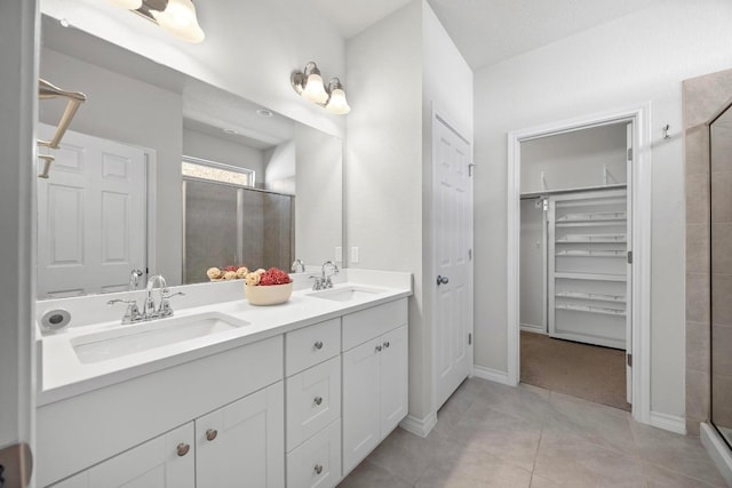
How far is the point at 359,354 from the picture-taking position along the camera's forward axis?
4.85 ft

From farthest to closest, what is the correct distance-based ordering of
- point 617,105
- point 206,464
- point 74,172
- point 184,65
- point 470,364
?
point 470,364 → point 617,105 → point 184,65 → point 74,172 → point 206,464

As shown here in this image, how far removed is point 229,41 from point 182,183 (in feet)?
2.60

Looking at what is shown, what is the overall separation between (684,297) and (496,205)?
1290 millimetres

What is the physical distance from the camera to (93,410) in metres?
0.71

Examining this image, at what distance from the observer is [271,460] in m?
1.07

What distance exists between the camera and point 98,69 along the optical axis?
114 cm

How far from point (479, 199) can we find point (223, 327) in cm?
224

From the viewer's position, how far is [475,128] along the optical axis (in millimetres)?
2658

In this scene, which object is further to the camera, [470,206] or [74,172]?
[470,206]

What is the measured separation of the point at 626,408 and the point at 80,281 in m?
3.23

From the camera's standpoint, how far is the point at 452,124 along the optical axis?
2.19 meters

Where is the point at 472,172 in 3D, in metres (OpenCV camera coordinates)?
(0.95, -0.64, 2.66)

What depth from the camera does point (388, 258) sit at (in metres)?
2.00

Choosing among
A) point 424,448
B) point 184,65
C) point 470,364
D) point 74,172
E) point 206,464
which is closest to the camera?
point 206,464

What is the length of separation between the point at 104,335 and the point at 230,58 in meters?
1.40

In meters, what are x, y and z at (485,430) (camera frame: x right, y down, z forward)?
(0.76, 1.18, 1.88)

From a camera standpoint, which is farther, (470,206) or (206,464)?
(470,206)

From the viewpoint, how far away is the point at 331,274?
2.07 meters

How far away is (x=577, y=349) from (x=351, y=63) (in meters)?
3.67

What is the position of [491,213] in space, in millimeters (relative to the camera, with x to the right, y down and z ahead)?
(1083, -267, 2574)

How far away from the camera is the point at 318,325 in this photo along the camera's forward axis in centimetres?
127

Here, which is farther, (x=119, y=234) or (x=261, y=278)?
(x=261, y=278)
